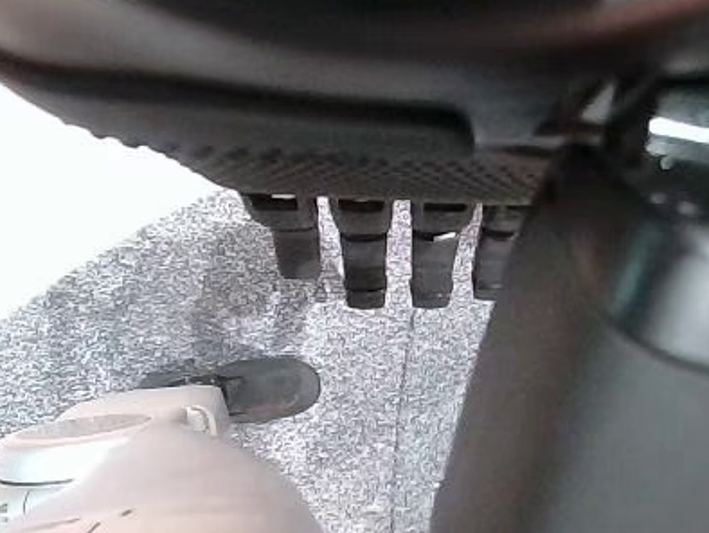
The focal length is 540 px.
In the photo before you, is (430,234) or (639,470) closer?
(639,470)

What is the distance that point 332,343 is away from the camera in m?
0.607

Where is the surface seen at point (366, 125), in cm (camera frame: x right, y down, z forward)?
(0.1, -1.6, 6.4)

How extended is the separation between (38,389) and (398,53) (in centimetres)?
60.2

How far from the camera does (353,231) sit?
0.179 m

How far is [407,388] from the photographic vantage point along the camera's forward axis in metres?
0.615

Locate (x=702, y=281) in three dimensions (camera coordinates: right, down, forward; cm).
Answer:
(3.0, 0.1, 4.6)

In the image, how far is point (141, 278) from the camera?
1.901 feet

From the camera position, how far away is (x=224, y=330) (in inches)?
23.10

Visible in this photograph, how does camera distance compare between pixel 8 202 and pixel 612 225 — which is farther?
pixel 8 202

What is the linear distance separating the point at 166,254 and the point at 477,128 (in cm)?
56.6

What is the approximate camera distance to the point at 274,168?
0.267ft

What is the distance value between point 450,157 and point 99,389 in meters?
0.572

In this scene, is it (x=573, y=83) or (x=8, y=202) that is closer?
(x=573, y=83)

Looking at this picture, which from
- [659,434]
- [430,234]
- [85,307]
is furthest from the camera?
[85,307]

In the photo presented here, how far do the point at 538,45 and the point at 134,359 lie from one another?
1.901 feet

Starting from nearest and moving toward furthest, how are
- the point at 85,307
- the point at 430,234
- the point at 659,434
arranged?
1. the point at 659,434
2. the point at 430,234
3. the point at 85,307

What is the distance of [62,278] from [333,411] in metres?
0.305

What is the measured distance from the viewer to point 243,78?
0.195 feet

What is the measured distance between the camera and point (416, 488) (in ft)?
1.964

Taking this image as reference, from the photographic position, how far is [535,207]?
6.4 cm

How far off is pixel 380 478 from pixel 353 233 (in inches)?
19.07

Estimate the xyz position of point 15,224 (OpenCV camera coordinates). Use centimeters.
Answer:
(-32.9, -3.8, 56.5)
